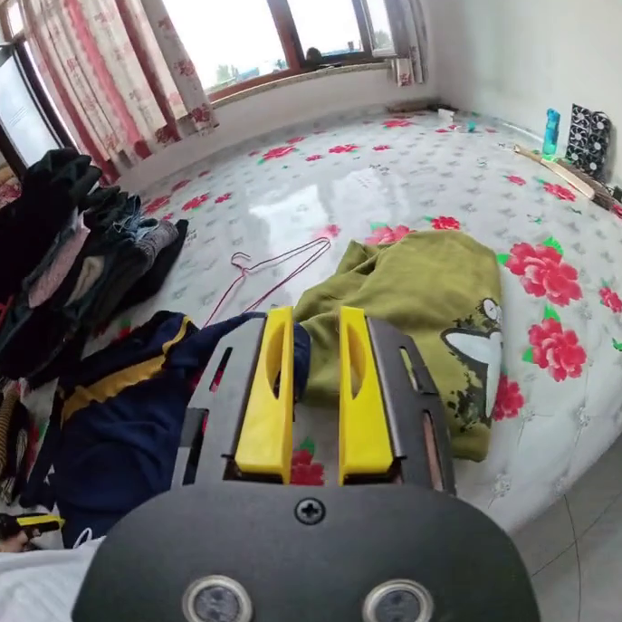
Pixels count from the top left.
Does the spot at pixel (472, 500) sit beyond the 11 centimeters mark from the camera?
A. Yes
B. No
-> A
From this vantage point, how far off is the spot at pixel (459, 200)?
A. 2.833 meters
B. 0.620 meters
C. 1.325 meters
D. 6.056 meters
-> B
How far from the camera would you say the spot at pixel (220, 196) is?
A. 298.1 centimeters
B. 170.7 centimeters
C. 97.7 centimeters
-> C
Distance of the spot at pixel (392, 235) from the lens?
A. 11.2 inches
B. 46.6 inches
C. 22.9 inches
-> C
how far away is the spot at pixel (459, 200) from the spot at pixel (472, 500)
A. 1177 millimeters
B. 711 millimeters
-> B
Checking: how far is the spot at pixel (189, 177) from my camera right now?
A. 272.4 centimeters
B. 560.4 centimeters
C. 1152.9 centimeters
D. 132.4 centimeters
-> D
